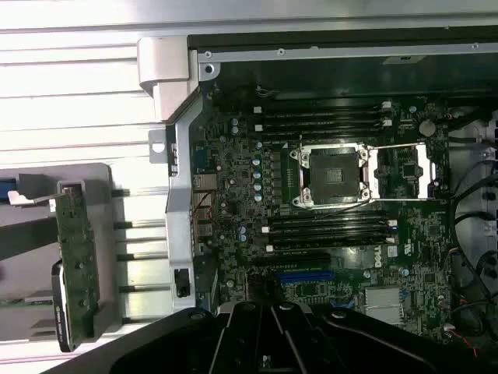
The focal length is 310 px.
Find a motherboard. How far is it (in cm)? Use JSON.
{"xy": [320, 196], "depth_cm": 36.0}
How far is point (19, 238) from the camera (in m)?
0.295
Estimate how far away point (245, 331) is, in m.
0.091
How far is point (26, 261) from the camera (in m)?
0.367
